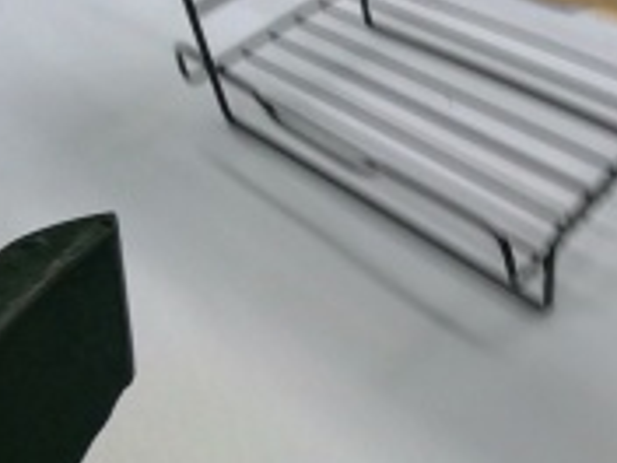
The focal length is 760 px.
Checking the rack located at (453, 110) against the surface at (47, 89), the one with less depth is the rack located at (453, 110).
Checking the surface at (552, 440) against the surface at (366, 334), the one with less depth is the surface at (552, 440).
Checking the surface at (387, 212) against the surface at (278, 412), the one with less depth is the surface at (278, 412).
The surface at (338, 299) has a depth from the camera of 12 inches.
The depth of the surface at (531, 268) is 12 inches.
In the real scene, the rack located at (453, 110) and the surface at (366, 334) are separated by 5 inches, point to point.
